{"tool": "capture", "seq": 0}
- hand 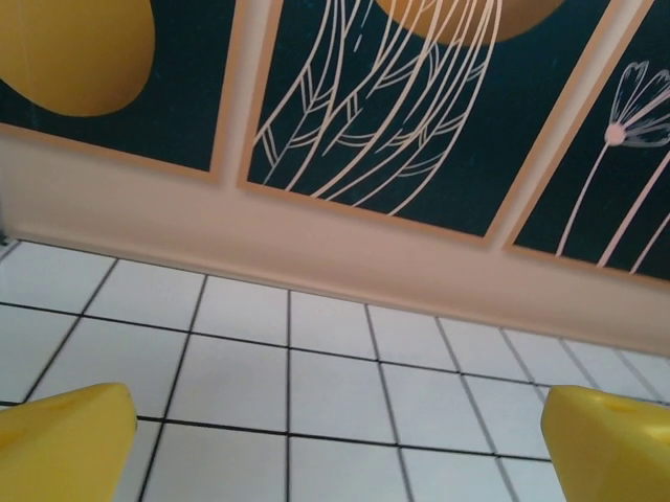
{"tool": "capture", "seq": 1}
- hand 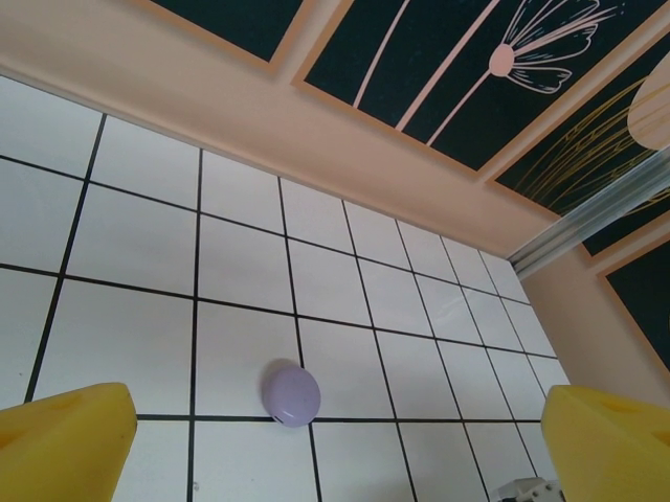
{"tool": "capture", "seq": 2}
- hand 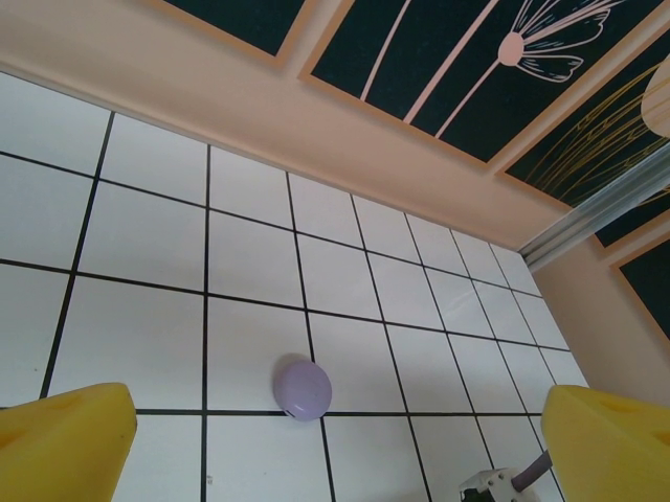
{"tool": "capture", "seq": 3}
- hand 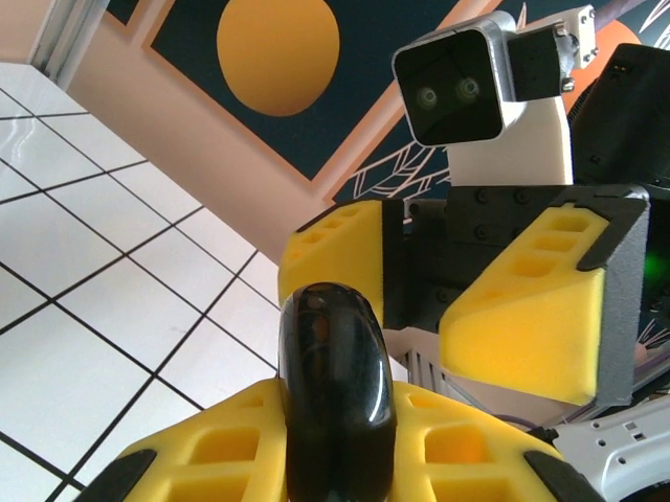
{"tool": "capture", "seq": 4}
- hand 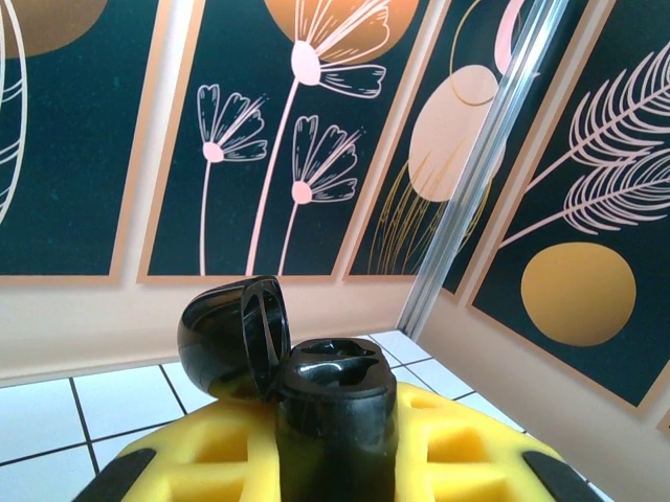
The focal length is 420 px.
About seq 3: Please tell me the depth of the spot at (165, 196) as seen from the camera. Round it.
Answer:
Maybe 55 centimeters.
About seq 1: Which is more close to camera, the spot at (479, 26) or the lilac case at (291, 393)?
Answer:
The lilac case at (291, 393) is in front.
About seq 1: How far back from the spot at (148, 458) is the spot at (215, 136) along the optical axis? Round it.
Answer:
By about 24 centimeters.
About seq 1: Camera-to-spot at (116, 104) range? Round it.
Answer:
About 44 centimeters from the camera.
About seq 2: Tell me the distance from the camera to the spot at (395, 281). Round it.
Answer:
About 51 centimeters from the camera.
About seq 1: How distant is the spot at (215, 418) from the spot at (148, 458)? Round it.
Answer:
I get 5 centimeters.
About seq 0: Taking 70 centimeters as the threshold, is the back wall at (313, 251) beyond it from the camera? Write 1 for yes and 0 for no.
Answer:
0
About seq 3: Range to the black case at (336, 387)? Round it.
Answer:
Roughly 7 centimeters.
